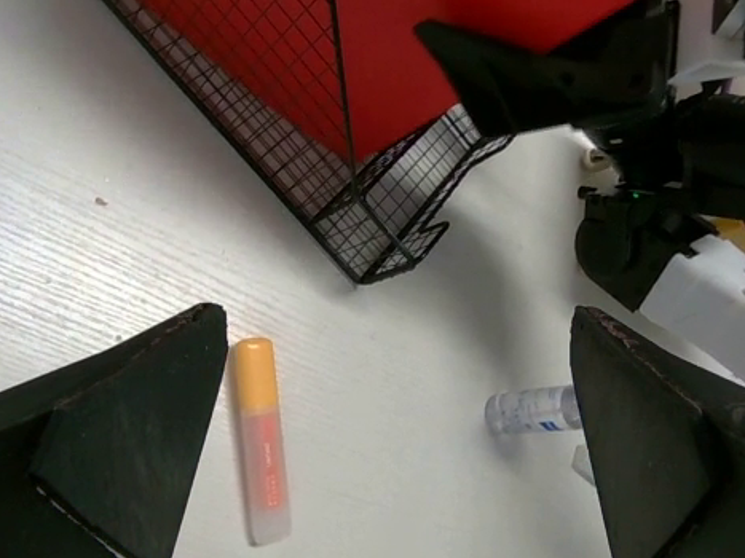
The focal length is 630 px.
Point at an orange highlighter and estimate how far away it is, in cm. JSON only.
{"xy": [254, 354], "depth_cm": 37.9}
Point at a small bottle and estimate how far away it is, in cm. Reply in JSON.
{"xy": [533, 410], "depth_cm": 46.2}
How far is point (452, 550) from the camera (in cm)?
44.7
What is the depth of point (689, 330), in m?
0.399
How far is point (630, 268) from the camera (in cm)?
41.2
